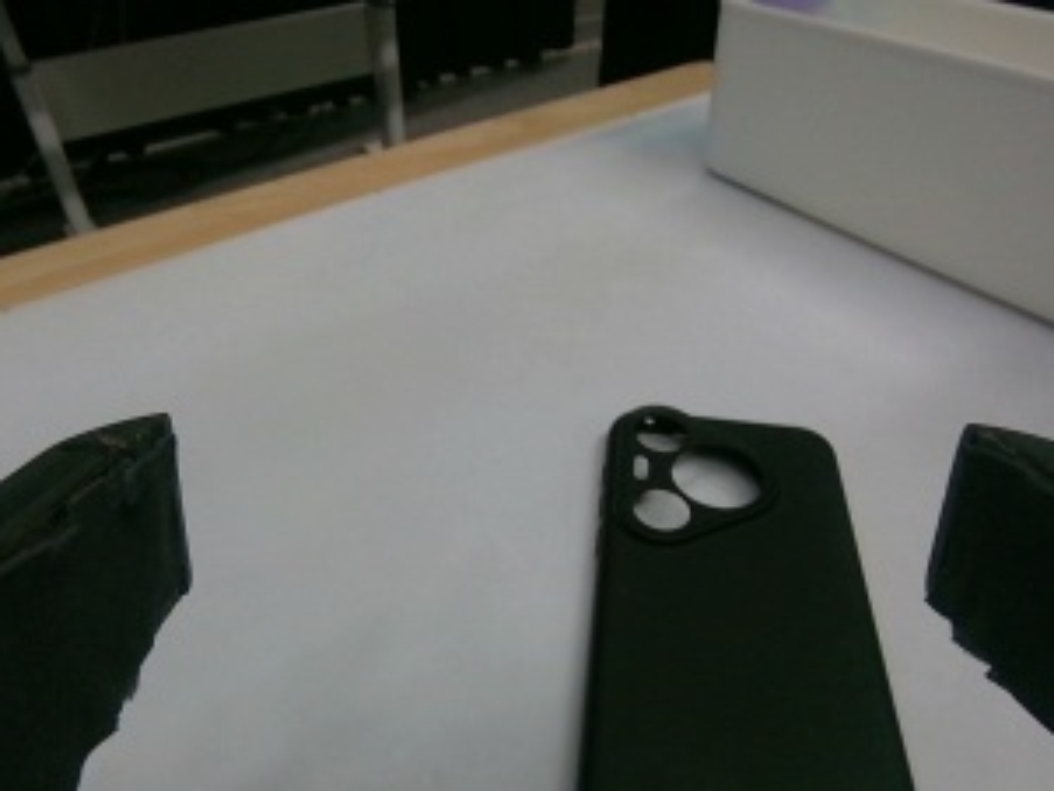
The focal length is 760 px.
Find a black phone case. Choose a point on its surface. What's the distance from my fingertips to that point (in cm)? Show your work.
Where the fingertips would meet: at (551, 471), depth ≈ 11.4 cm
Black phone case: at (740, 743), depth ≈ 18.2 cm
Forward = object depth − fingertip depth = 18.2 − 11.4 = 6.8 cm
Right of the fingertips ≈ 5.1 cm
Down from the fingertips ≈ 7.0 cm
Total distance = √(forward² + right² + down²) = √(6.8² + 5.1² + 7.0²) = 11.0 cm
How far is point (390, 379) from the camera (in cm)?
30.7
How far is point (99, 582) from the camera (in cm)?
7.2
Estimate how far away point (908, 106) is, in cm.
33.5
